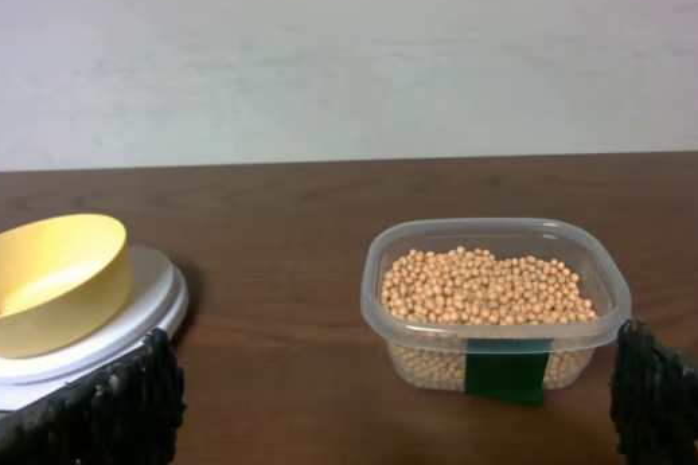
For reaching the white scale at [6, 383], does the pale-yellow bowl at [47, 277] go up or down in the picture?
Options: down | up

down

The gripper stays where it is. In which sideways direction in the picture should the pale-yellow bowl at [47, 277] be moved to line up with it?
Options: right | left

right

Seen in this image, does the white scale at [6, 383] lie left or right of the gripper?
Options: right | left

left

